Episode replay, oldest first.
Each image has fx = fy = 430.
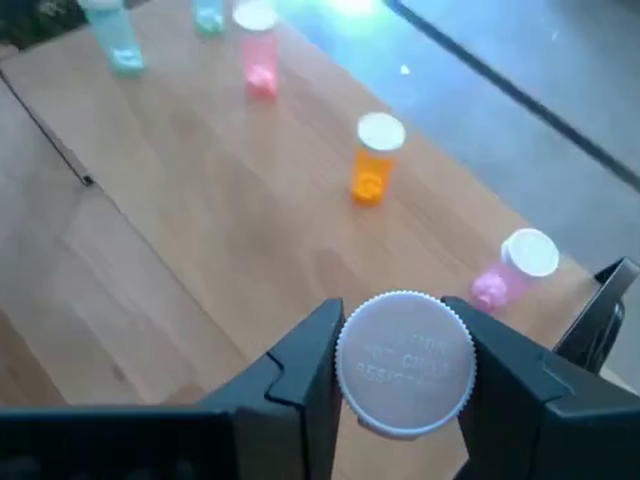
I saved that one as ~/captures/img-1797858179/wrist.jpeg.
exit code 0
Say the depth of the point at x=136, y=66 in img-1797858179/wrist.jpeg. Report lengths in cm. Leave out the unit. 32.6
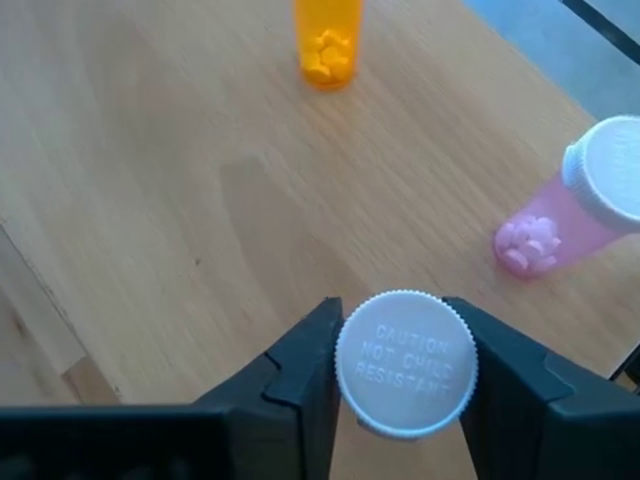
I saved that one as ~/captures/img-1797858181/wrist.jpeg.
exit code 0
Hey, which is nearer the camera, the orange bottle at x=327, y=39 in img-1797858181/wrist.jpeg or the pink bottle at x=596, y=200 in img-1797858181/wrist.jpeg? pink bottle
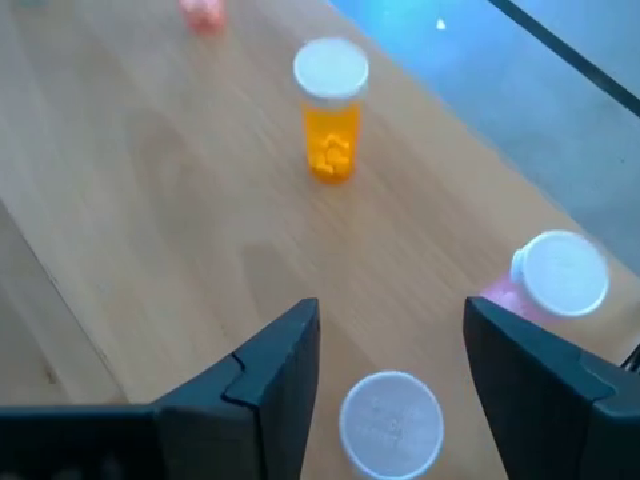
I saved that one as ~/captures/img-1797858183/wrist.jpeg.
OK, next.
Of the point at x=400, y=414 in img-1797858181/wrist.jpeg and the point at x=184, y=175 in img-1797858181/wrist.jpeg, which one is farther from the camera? point at x=184, y=175 in img-1797858181/wrist.jpeg
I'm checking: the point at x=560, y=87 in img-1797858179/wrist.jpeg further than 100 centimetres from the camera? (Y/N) Y
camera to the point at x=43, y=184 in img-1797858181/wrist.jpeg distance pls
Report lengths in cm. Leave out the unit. 15.9
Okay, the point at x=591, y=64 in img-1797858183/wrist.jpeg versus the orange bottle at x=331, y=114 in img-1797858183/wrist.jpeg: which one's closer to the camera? orange bottle at x=331, y=114 in img-1797858183/wrist.jpeg
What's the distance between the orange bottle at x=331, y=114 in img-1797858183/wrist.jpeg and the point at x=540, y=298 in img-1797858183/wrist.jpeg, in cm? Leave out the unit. 9.2
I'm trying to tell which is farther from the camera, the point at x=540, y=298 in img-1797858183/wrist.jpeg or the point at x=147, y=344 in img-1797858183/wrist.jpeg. point at x=147, y=344 in img-1797858183/wrist.jpeg
